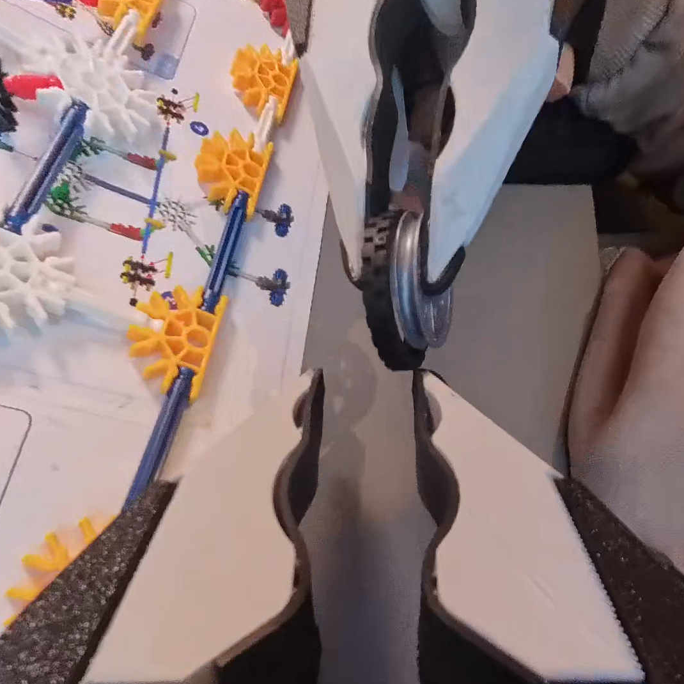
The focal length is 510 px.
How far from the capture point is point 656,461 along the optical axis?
18.5 centimetres

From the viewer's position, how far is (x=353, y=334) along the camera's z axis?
0.197m

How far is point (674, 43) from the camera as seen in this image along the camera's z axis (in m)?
0.281

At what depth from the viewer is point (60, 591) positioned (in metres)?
0.071

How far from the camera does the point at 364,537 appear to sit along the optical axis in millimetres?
157

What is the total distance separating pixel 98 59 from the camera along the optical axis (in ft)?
0.641

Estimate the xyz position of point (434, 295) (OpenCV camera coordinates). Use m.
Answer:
(0.025, -0.011, 0.139)

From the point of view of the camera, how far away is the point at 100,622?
6.6 cm

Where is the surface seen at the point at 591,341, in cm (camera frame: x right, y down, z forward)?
(12.5, 0.2, 25.1)

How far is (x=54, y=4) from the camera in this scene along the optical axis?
214 millimetres

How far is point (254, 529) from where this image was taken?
81 mm

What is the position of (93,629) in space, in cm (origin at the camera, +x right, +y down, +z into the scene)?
(-3.3, 3.9, 6.5)
